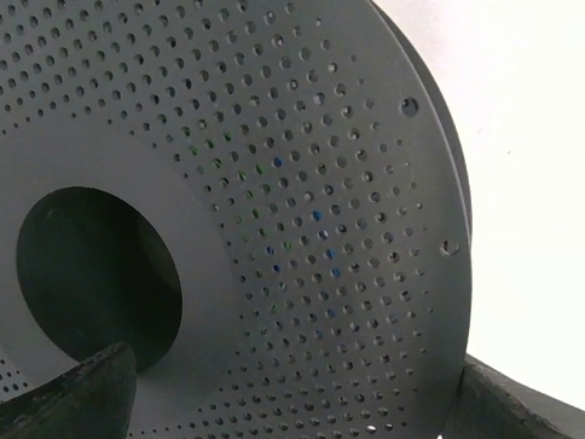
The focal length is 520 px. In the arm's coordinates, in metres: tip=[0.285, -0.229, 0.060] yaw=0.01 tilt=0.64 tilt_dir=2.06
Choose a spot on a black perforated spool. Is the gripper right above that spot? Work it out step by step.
Black perforated spool: pixel (230, 126)
Going straight down, the gripper lands at: (282, 353)
Error right in the image ~ -0.006 m
Error up in the image ~ 0.062 m
Image right, in the arm's axes = (cos(yaw), sin(yaw)) = (cos(0.01), sin(0.01)) = (1.000, 0.010)
Image up, in the arm's axes = (-sin(yaw), cos(yaw)) = (-0.010, 1.000)
Move = error right * image right + error up * image up = -0.006 * (1.000, 0.010) + 0.062 * (-0.010, 1.000) = (-0.007, 0.062) m
Target = tip + move = (0.285, -0.229) + (-0.007, 0.062) = (0.278, -0.167) m
Length of the move = sqrt((-0.007)**2 + 0.062**2) = 0.062 m
Lined up (within 0.02 m)? 0.062 >= 0.02, so no
